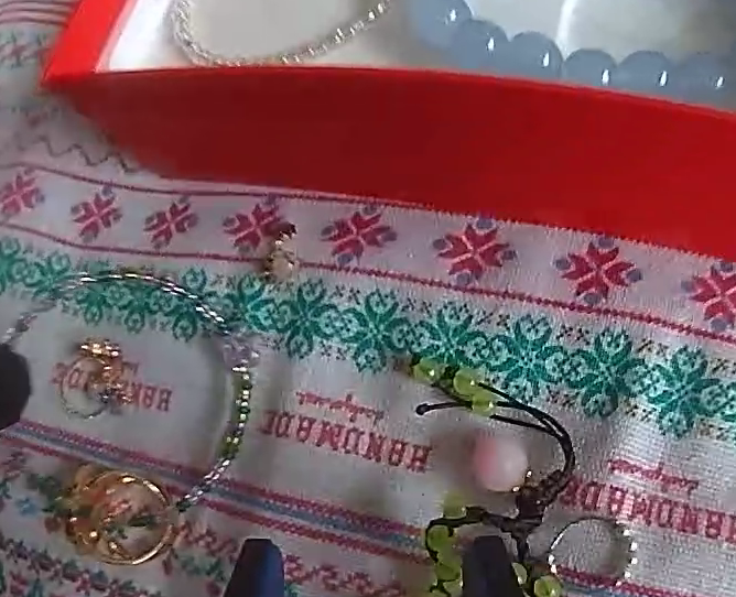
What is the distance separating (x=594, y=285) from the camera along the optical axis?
14.3 cm

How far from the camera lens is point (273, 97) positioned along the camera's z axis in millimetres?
128

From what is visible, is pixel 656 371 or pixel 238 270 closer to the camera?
pixel 656 371

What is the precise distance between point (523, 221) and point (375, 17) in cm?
5.7

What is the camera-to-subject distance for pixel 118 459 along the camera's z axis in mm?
167

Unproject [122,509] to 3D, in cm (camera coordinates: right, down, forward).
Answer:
(-6.4, 5.3, 16.2)

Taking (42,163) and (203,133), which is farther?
(42,163)

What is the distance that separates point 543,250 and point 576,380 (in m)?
0.031

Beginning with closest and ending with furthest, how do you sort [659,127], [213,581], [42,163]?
1. [659,127]
2. [213,581]
3. [42,163]

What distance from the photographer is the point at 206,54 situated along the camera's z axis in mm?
155

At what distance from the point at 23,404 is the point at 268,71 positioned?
0.292 feet

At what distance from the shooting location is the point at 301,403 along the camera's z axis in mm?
155

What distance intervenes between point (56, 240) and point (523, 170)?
0.140 m

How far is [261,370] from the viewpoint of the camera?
0.161 meters

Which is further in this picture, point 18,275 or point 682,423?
point 18,275

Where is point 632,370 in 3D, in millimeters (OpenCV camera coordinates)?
(55, 14, 133)

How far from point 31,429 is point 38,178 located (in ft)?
0.256

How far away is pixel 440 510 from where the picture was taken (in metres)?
0.140

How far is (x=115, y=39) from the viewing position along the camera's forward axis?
157mm

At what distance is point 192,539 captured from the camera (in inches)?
6.03

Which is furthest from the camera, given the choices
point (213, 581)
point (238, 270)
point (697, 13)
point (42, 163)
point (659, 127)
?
point (42, 163)

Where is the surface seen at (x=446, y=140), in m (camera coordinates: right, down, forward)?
(0.015, -0.030, 0.127)

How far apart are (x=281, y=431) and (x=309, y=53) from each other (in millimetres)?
86
